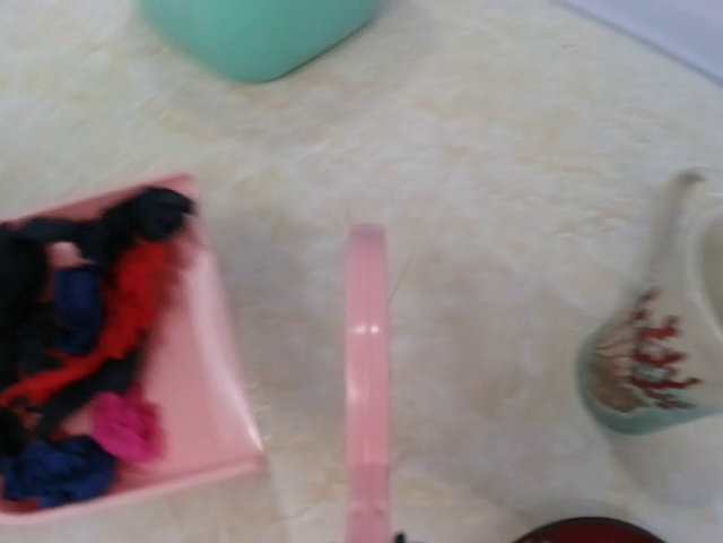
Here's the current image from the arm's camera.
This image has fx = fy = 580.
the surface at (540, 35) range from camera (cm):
50.2
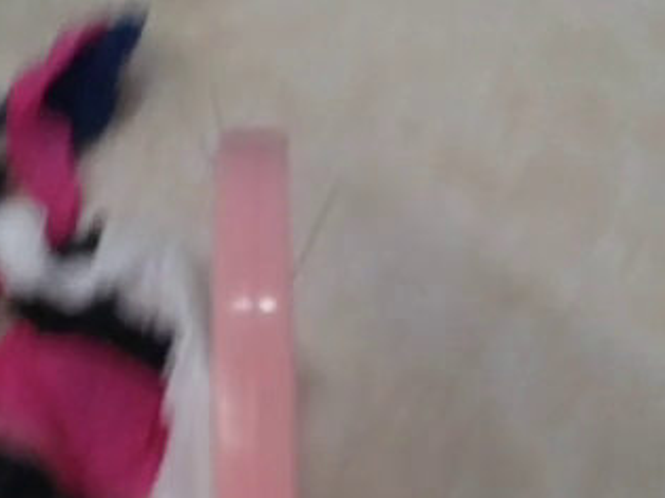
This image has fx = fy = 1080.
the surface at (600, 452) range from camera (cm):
33.6
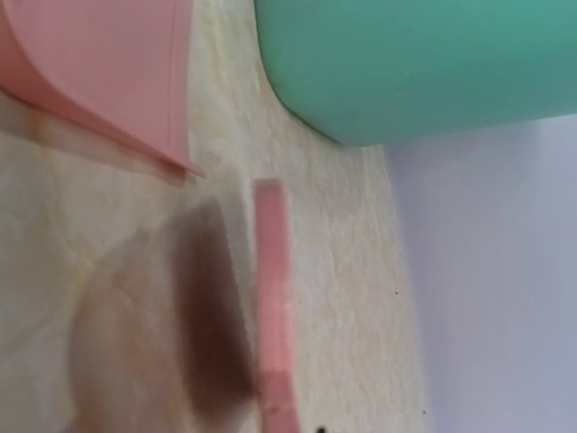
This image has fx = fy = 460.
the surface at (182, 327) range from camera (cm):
19.8
